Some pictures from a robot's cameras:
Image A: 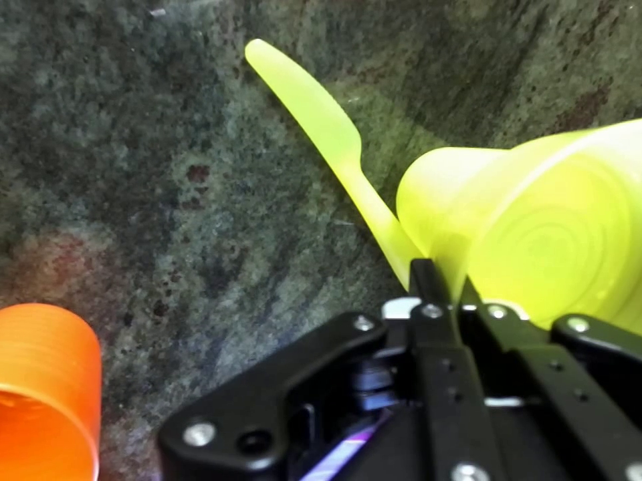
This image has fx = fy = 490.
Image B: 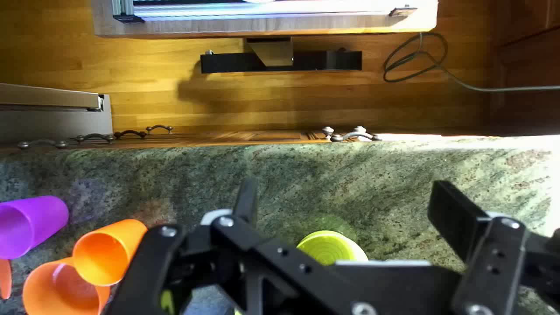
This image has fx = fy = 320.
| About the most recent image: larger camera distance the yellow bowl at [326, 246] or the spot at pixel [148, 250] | the yellow bowl at [326, 246] |
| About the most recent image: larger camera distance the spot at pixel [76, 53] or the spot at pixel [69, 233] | the spot at pixel [76, 53] |
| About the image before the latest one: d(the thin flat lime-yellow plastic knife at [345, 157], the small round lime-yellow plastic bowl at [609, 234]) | 5.1 inches |
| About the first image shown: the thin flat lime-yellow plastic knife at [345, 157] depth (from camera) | 10.1 inches |
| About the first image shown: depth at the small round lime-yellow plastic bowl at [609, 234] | 7.5 inches |
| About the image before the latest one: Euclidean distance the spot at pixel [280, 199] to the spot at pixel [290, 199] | 0.2 inches |
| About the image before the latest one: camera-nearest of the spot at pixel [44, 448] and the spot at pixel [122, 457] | the spot at pixel [44, 448] |
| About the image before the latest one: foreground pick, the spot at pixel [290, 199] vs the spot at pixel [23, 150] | the spot at pixel [23, 150] |
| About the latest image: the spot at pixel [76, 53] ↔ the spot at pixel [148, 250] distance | 62.9 inches |
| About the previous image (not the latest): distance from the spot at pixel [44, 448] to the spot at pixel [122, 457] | 2.5 inches |
